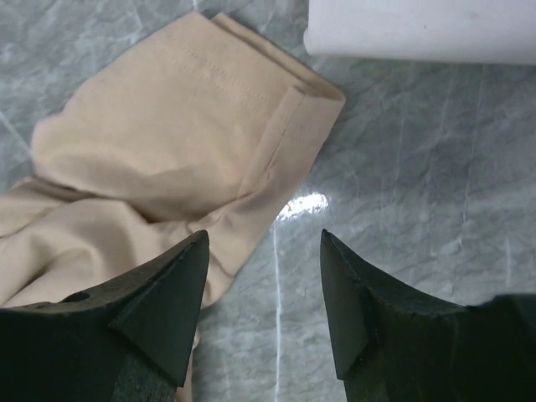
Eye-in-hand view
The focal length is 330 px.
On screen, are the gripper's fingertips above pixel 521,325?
yes
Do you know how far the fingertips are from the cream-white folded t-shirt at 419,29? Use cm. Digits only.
10.2
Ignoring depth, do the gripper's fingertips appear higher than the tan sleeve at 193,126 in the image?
no
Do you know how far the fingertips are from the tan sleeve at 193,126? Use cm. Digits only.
7.5
